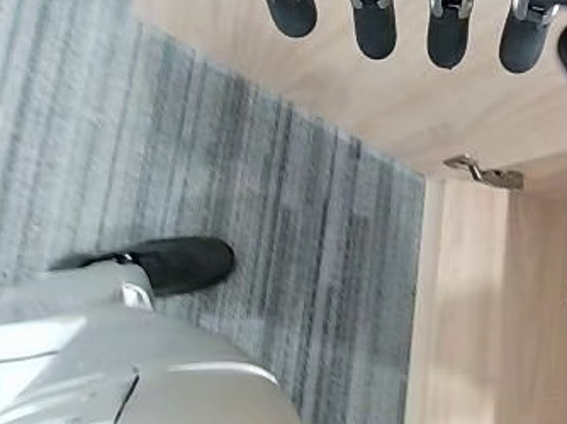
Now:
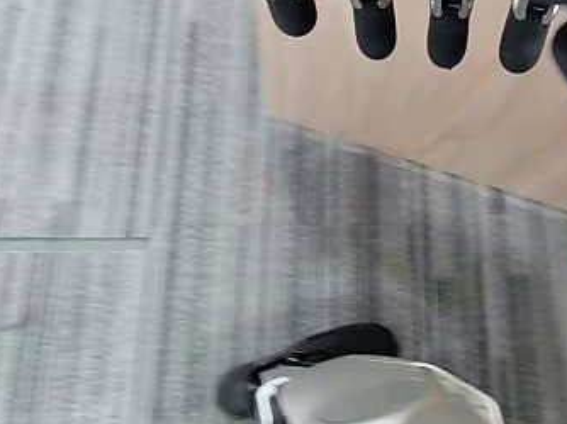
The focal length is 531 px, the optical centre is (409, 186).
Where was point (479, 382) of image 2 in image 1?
[307, 302]
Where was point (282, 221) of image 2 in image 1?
[139, 126]
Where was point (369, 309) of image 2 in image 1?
[213, 224]
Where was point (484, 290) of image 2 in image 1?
[327, 223]
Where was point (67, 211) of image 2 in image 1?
out of view
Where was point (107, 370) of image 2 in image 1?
out of view
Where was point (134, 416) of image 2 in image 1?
out of view
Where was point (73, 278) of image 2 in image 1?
out of view
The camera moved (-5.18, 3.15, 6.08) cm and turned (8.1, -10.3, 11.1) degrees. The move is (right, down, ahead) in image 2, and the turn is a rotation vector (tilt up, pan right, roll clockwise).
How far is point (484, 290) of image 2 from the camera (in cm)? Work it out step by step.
Same point in image 1: (327, 223)
Lens distortion: small
With the camera's turn undone = (327, 223) rotated by (-8.1, 10.3, -11.1) degrees = (438, 305)
Shift in x = 438 - 484 = -46 px
Pixels from centre = 438 - 409 = 29 px
Depth = (focal length × move right - pixels from centre × move ahead) / shift = (531 × (-5.18) - 29 × 6.08) / (-46) = (-2750.58 - 176.32) / (-46) = -2926.9 / (-46) = 63.6 cm
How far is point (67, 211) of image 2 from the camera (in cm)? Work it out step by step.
Same point in image 1: out of view, so can't triangulate
Depth ≈ 56.3 cm
